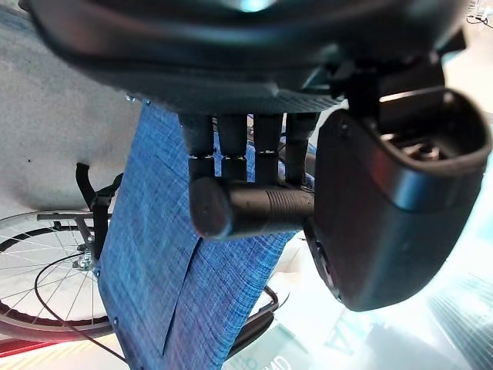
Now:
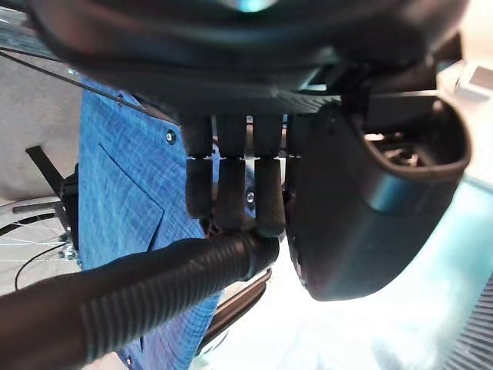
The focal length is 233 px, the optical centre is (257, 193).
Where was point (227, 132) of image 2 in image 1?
on the gripper
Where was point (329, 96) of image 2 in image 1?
on the gripper
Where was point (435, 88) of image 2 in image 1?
on the gripper
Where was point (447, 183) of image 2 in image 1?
on the gripper
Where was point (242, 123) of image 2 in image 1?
on the gripper
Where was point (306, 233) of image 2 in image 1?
on the gripper
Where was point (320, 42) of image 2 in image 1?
on the gripper
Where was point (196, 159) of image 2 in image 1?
on the gripper
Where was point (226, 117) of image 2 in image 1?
on the gripper
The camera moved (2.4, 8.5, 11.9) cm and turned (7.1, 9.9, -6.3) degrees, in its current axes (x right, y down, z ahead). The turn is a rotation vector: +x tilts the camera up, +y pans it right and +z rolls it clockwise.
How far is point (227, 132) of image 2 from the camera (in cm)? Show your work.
Match in image 1: it moves with the camera, so can't triangulate
Estimated depth ≈ 11.2 cm
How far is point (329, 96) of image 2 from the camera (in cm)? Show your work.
Match in image 1: it moves with the camera, so can't triangulate
Estimated depth ≈ 6.4 cm
